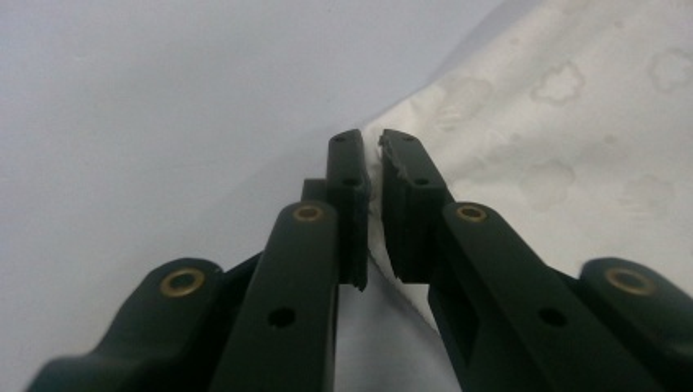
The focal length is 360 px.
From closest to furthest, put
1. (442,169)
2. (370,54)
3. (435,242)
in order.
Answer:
(435,242)
(442,169)
(370,54)

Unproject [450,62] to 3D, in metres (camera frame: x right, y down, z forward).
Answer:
(0.037, -0.048, 0.128)

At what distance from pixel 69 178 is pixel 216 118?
45 millimetres

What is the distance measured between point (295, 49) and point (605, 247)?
11.9 centimetres

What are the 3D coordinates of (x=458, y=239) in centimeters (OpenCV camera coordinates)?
(2.2, 0.9, 7.0)

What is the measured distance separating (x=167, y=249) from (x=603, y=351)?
10.0cm

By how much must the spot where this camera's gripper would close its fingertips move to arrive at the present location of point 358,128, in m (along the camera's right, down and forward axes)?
(-0.001, -0.017, 0.008)

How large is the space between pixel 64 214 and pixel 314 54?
0.092 m

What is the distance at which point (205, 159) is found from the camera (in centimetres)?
10.9

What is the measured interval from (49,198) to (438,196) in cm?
10.7

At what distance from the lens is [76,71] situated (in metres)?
0.113

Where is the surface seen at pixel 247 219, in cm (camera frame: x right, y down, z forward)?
(-2.9, 0.7, 10.4)

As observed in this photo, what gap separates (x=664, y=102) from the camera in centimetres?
11.9

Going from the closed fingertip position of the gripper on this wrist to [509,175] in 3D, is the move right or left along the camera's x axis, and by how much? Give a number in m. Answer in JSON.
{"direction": "right", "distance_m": 0.045}

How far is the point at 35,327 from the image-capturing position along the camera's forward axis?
0.089 meters

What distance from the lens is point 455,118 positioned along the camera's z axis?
11.1 cm

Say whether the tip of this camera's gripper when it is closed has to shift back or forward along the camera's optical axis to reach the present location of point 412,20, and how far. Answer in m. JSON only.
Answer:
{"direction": "forward", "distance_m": 0.026}

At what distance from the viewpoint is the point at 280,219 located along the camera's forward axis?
76mm

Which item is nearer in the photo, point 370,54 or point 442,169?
point 442,169

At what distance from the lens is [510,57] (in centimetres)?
11.9

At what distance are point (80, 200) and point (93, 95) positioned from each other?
0.115 feet

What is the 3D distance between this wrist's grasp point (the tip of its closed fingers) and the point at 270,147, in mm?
31

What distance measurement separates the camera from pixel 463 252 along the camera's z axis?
6.7cm

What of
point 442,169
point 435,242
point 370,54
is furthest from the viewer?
point 370,54

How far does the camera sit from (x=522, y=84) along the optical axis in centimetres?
11.7

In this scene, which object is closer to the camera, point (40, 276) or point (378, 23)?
point (40, 276)
